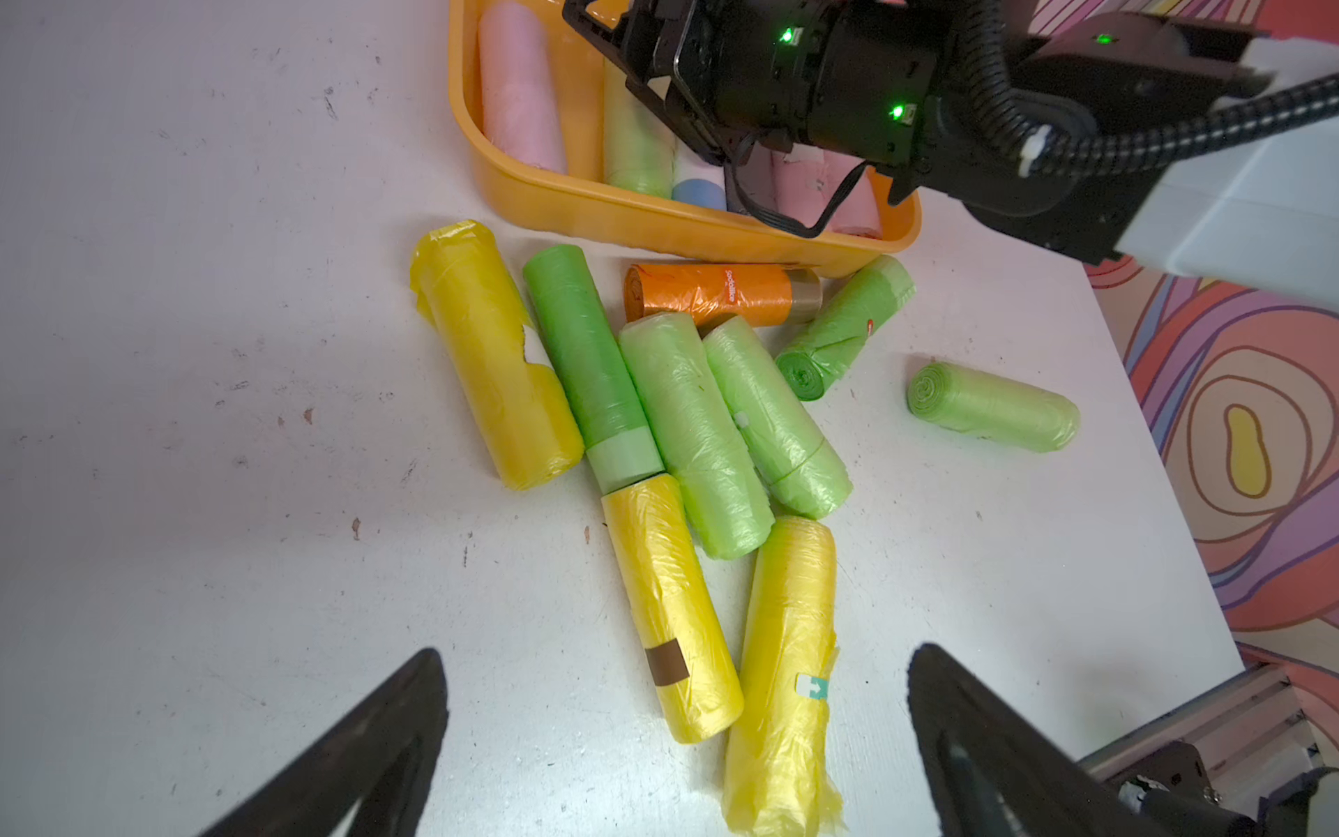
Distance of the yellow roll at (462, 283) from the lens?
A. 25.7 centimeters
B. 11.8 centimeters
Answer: A
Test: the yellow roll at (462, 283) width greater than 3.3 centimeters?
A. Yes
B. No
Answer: A
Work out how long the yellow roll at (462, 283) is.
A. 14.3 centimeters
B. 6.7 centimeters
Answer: A
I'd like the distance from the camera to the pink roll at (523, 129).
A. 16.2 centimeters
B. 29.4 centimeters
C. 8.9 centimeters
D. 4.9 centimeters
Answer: B
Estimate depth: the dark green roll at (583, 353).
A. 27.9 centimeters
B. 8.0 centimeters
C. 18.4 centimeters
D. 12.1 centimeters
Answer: A
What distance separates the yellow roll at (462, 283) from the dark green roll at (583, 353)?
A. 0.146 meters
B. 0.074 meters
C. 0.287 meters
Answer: B
